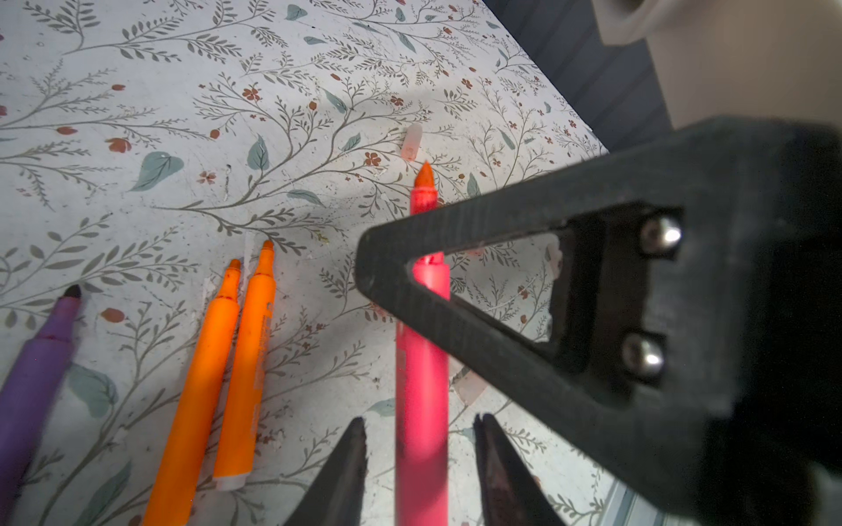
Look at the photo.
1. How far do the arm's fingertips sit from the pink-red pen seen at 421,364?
27 millimetres
